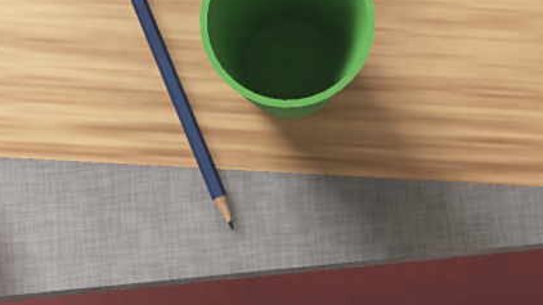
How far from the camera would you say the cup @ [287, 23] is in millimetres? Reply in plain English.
Relative to the camera, the cup @ [287, 23] sits at a depth of 614 mm.

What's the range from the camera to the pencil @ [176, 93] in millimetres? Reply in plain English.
From the lens, the pencil @ [176, 93] is about 607 mm away.

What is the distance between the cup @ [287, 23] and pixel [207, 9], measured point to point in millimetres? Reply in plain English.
Measured in 3D, the distance from the cup @ [287, 23] to pixel [207, 9] is 104 mm.

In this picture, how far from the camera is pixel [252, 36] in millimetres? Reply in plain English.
The camera's distance to pixel [252, 36] comes out to 610 mm.

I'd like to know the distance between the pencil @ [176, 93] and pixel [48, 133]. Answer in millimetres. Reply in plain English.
Taking depth into account, the pencil @ [176, 93] and pixel [48, 133] are 67 mm apart.

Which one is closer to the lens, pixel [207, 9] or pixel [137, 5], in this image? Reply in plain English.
Of pixel [207, 9] and pixel [137, 5], the lower depth value goes to pixel [207, 9].

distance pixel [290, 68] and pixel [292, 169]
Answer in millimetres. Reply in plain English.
In the real scene, pixel [290, 68] and pixel [292, 169] are separated by 50 mm, point to point.

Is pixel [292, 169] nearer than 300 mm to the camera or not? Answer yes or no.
No

